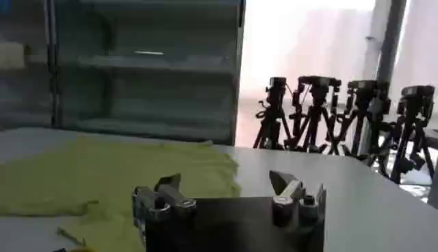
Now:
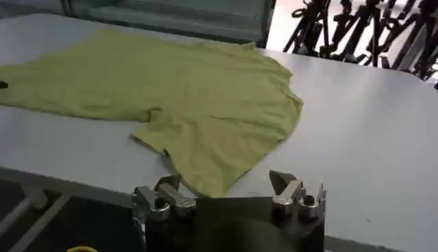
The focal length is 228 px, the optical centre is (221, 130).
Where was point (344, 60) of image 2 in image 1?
[307, 150]
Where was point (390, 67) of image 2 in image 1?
[350, 153]
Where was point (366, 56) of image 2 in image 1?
[327, 145]
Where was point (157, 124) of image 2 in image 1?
[89, 216]
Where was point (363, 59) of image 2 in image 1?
[325, 148]
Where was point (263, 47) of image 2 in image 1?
[230, 144]
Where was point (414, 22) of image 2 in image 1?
[356, 116]
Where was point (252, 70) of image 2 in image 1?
[203, 164]
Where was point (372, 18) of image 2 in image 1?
[322, 115]
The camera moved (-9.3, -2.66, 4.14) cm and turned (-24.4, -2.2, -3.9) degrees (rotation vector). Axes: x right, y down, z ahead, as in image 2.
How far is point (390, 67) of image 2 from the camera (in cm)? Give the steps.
In image 1: (350, 153)
Lens distortion: small
Without the rotation = (350, 153) rotated by (24.4, 2.2, 3.9) degrees = (369, 63)
Shift in x = 369 - 390 = -21 px
Pixels from centre = 369 - 221 = 148 px
Depth = (focal length * move right - pixels from centre * move ahead) / shift = (228 * (-9.3) - 148 * 4.14) / (-21) = (-2120.4 - 612.72) / (-21) = -2733.12 / (-21) = 130.1 cm
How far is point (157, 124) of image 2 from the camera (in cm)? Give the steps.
In image 1: (89, 216)
Lens distortion: small
Without the rotation = (89, 216) rotated by (24.4, 2.2, 3.9) degrees = (105, 106)
Shift in x = 105 - 157 = -52 px
Pixels from centre = 105 - 221 = -116 px
Depth = (focal length * move right - pixels from centre * move ahead) / shift = (228 * (-9.3) - (-116) * 4.14) / (-52) = (-2120.4 - (-480.24)) / (-52) = -1640.16 / (-52) = 31.5 cm
